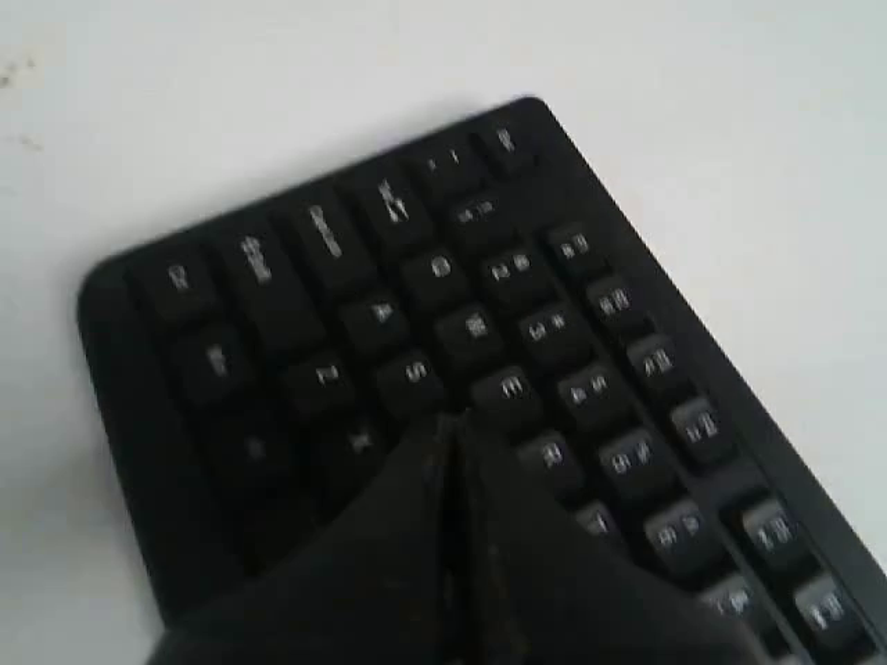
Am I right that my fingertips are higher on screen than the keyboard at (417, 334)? No.
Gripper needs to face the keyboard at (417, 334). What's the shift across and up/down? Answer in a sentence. Relative to where the gripper currently aims, the keyboard lies 0.7 cm to the left and 0.7 cm up.
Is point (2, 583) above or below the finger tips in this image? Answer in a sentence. Point (2, 583) appears below the finger tips in the image.
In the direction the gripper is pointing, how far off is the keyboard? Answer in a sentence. For the fingertips to be even with the keyboard, the arm must advance 5.6 cm.
